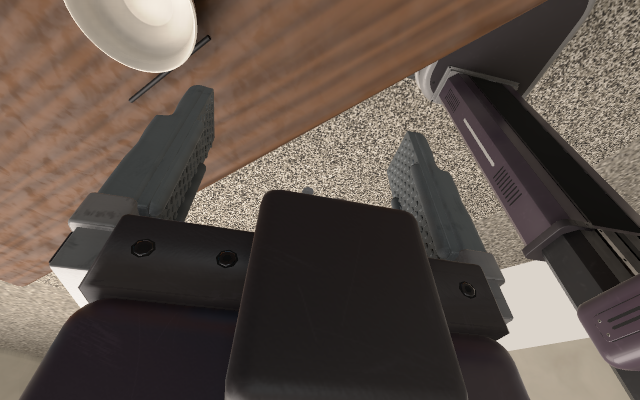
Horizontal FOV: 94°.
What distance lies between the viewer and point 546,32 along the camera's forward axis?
902mm

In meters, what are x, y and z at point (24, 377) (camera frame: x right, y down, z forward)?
(-3.573, 2.146, 3.623)

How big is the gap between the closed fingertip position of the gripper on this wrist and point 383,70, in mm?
331

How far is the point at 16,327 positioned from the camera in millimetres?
3118

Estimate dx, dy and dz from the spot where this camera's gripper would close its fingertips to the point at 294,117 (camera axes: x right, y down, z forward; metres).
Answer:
(-0.036, -0.100, 0.331)

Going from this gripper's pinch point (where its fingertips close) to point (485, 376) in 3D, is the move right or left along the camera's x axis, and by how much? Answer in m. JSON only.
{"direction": "right", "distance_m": 0.040}

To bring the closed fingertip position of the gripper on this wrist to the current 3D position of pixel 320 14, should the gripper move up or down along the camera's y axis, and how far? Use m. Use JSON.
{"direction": "up", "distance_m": 0.202}

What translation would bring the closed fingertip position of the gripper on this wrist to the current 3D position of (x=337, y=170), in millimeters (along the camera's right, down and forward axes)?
(99, -124, 1454)

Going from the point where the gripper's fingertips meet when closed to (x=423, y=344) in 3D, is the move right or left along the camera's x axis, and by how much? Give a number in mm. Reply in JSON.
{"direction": "right", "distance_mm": 20}

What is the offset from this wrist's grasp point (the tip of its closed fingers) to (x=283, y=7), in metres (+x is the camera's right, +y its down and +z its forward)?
(-0.040, -0.207, 0.221)

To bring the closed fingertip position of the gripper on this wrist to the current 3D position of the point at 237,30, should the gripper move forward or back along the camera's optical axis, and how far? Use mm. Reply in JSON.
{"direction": "forward", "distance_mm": 239}

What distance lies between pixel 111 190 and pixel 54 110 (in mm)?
551

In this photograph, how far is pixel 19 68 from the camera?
428 mm

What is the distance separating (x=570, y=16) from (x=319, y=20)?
0.928 metres

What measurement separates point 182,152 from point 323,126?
53.27 inches

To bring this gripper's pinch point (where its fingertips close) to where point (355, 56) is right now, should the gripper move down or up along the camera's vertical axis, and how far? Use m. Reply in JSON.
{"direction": "up", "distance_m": 0.166}

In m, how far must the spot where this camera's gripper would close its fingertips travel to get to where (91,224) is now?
0.103

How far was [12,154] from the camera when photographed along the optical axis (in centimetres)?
53.7

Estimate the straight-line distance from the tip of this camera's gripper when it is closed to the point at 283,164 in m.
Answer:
1.443

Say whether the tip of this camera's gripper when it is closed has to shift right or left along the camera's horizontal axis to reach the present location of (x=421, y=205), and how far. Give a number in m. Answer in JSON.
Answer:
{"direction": "right", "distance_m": 0.046}
